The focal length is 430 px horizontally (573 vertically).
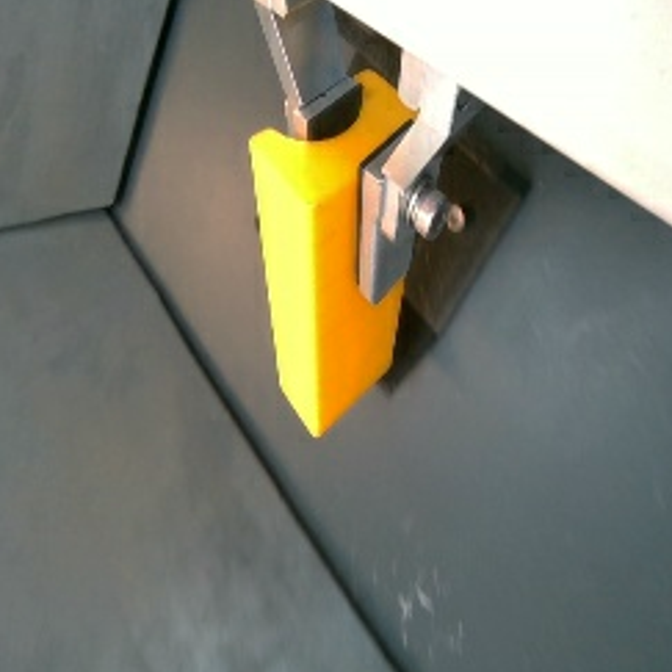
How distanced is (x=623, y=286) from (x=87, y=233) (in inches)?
16.64

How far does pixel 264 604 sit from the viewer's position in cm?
29.4

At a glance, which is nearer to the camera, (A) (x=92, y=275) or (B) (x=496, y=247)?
(B) (x=496, y=247)

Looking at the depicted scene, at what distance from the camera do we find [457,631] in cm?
26.5

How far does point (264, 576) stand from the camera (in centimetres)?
30.0

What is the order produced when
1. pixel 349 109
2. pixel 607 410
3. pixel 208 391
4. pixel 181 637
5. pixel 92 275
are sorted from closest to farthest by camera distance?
pixel 349 109
pixel 607 410
pixel 181 637
pixel 208 391
pixel 92 275

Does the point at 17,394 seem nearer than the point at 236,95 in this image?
No

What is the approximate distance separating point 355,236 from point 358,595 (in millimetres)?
228

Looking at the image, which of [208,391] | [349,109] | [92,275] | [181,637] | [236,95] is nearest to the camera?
[349,109]

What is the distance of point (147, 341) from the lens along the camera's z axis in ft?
1.19

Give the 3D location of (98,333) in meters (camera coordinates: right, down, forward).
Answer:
(-0.203, -0.002, 0.366)

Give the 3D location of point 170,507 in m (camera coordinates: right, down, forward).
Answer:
(-0.122, 0.095, 0.317)

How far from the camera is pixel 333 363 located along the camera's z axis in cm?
17.0

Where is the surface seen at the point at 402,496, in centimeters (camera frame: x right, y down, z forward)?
(4.2, 7.7, 27.6)

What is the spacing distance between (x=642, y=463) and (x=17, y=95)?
18.83 inches

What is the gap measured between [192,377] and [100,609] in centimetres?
13.7

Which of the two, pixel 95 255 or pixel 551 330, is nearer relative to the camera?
pixel 551 330

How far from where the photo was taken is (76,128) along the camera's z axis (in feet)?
1.20

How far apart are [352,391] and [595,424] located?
0.410ft

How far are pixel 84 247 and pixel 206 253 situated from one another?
0.446ft

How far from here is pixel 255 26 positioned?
0.987 feet

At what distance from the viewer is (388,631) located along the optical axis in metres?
0.29

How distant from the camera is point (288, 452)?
323 mm
